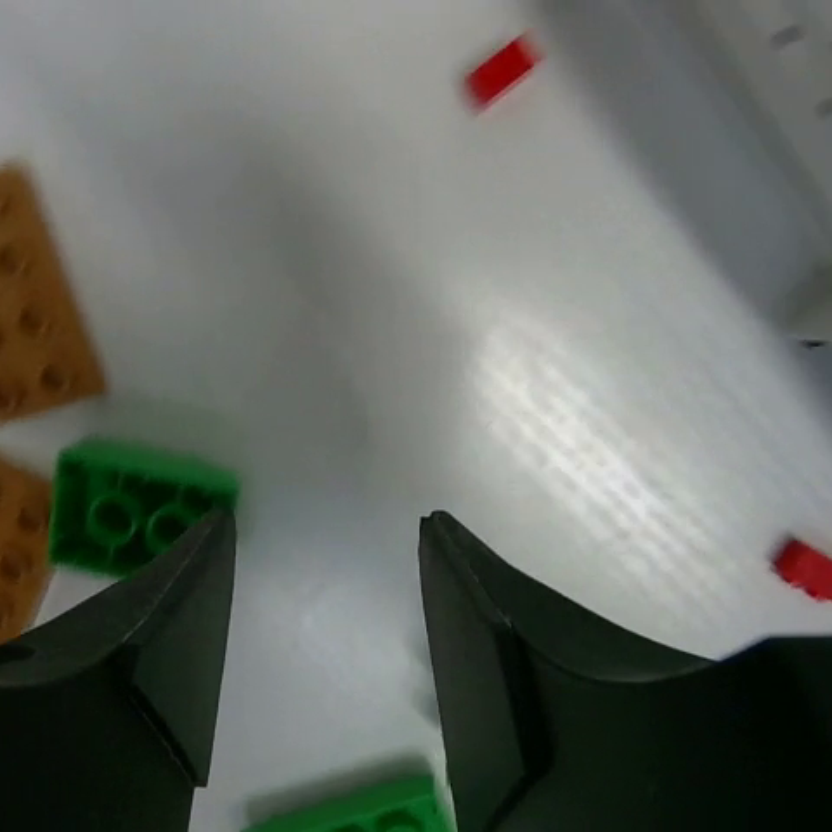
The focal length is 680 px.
Sweeping your eyes right to left across the picture, which one do you see second, the green lego at (127,498) or the small red lego at (801,564)?
Answer:
the green lego
If the column index for the green lego at (127,498) were accidentally copied from the small red lego at (801,564), would it be too small or too large, with columns numbered left to right?
Answer:
too large
